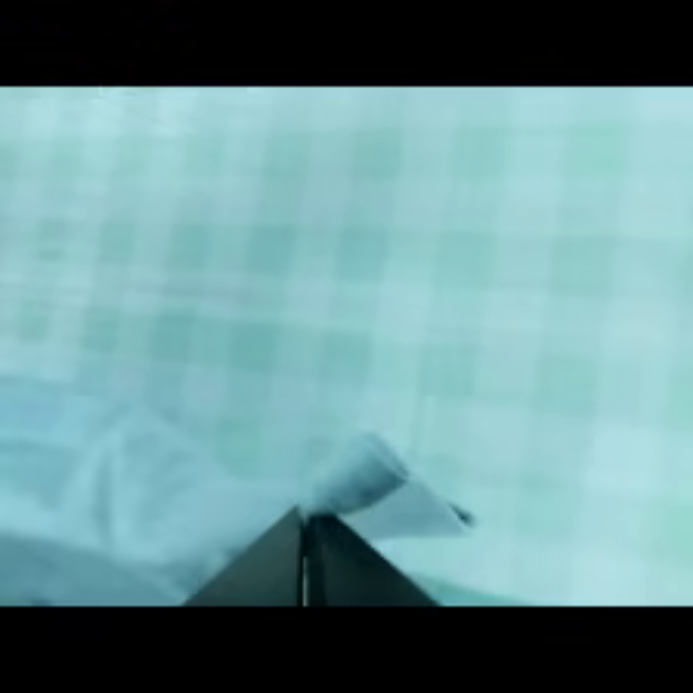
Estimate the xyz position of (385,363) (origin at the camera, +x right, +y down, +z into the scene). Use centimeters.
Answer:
(6.1, -1.7, 50.9)

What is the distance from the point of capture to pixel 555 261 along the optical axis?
47.1cm

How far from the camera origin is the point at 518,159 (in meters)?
0.493

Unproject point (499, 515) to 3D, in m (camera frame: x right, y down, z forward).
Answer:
(0.128, 0.083, 0.458)

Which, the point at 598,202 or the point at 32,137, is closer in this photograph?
the point at 598,202

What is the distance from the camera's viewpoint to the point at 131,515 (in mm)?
576

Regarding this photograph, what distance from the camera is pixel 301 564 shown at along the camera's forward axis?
0.167m

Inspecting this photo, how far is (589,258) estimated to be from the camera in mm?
463

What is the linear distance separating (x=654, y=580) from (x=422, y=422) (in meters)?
0.168

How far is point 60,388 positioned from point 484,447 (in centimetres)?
37.5

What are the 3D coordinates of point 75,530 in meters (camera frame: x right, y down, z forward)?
(-0.185, 0.119, 0.586)

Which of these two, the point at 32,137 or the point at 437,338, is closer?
the point at 437,338

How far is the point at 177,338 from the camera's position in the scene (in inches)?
23.13

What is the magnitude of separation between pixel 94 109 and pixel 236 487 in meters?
0.385

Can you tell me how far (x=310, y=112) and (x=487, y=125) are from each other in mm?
143

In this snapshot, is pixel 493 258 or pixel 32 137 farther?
pixel 32 137

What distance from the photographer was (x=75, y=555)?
0.577 metres

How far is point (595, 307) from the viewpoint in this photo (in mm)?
456

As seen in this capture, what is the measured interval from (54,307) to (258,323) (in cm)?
21.6

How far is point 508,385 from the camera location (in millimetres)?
470

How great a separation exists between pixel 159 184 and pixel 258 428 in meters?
0.241
